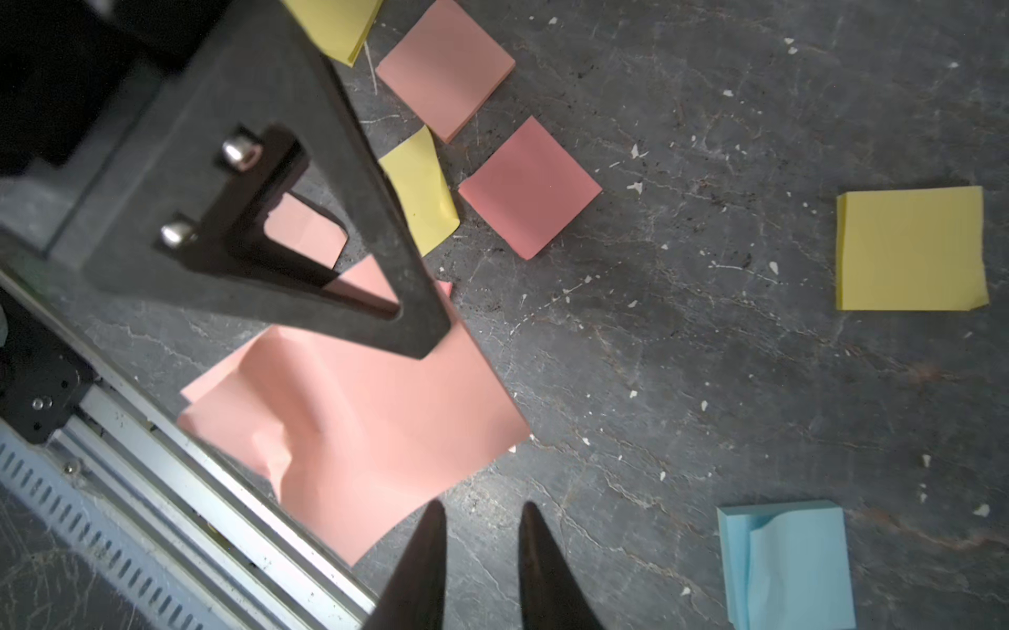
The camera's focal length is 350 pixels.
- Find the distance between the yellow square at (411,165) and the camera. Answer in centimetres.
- I'd estimate 27 cm.
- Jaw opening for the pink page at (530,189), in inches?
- About 3 in.
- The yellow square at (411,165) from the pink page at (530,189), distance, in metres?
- Around 0.09 m, point to point.
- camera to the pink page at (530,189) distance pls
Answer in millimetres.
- It's 264 mm away.
